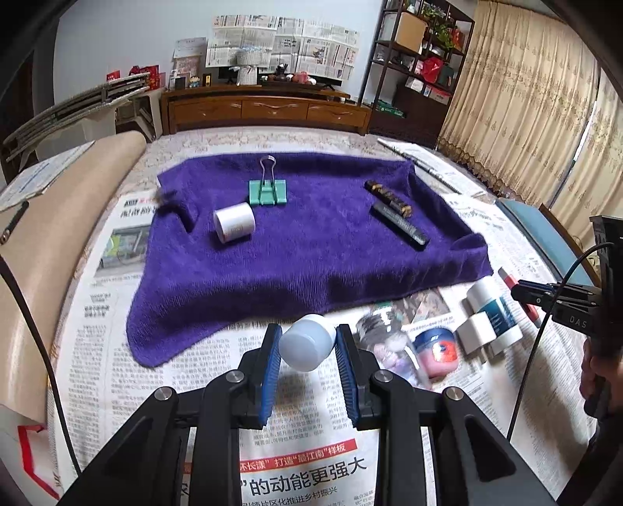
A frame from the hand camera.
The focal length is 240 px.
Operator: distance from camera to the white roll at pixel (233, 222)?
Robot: 195 mm
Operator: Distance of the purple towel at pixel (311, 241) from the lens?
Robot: 227 mm
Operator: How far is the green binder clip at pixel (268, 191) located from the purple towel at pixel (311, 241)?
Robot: 80 mm
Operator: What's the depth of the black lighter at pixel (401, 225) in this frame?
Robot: 254 mm
